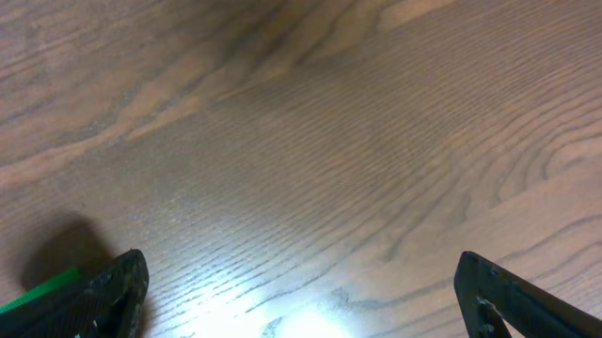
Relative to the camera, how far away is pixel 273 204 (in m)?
0.248

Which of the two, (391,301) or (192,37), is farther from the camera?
(391,301)

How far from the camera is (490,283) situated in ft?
0.264

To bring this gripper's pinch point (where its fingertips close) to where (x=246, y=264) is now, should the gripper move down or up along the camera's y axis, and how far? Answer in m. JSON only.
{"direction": "down", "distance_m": 0.043}

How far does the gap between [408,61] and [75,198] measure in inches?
11.34

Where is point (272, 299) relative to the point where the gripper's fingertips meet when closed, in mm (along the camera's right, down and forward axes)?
(-21, 74, 154)

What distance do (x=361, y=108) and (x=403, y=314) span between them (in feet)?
0.596

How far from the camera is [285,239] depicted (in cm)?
24.9

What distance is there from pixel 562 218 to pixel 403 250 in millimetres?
155

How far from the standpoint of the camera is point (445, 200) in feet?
0.866

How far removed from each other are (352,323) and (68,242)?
23.5 centimetres

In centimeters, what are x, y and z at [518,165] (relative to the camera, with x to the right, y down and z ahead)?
(19.8, -0.2, 27.1)

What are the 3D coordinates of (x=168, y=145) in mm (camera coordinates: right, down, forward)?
(-101, -18, 237)

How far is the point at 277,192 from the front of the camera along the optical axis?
0.248 meters

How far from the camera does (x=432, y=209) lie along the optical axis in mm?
263

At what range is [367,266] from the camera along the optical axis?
258mm

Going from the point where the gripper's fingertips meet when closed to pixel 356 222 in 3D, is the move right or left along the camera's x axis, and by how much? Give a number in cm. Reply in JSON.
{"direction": "right", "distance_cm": 4.9}

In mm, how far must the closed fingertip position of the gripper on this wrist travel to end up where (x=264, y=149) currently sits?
161

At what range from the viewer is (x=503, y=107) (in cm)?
26.8

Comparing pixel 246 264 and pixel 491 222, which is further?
pixel 491 222

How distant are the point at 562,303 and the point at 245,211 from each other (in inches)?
8.08

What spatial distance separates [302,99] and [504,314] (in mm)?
202

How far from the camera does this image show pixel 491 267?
83 millimetres

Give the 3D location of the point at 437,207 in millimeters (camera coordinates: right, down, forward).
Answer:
(121, 35, 263)

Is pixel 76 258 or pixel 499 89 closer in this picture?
pixel 76 258
